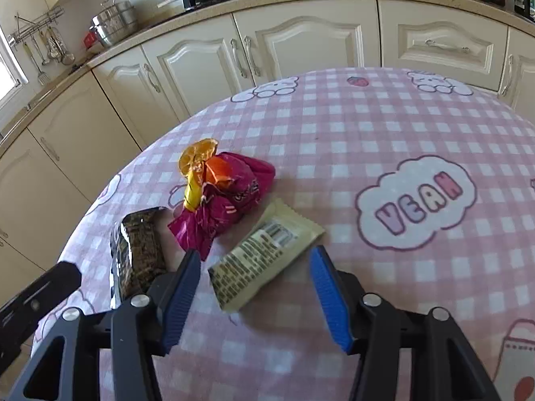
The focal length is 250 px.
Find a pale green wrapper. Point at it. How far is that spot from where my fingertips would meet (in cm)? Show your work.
Where the fingertips would meet: pixel (256, 258), depth ≈ 12.9 cm
Pale green wrapper: pixel (266, 251), depth ≈ 12.6 cm
Ahead = object depth − fingertip depth = 12.6 − 12.9 = -0.3 cm
Right of the fingertips ≈ 0.5 cm
Down from the fingertips ≈ -0.5 cm
Total distance = √(ahead² + right² + down²) = √((-0.3)² + 0.5² + (-0.5)²) = 0.8 cm
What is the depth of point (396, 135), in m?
0.168
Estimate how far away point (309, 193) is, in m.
0.158
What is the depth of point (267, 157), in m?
0.190
